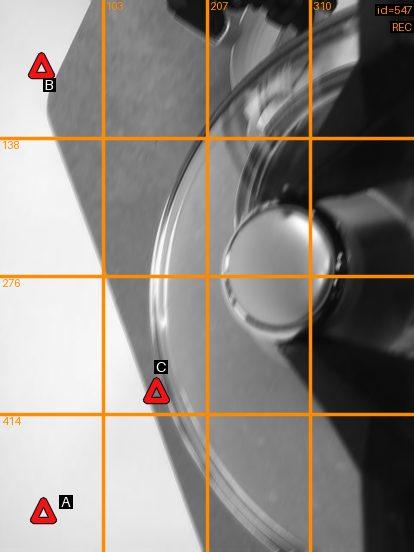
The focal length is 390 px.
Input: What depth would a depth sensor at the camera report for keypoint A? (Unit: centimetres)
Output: 57.0
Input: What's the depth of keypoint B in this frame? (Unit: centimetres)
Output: 110.0
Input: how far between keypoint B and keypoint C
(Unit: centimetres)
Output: 94.6
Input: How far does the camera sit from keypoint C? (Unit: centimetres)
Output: 75.5
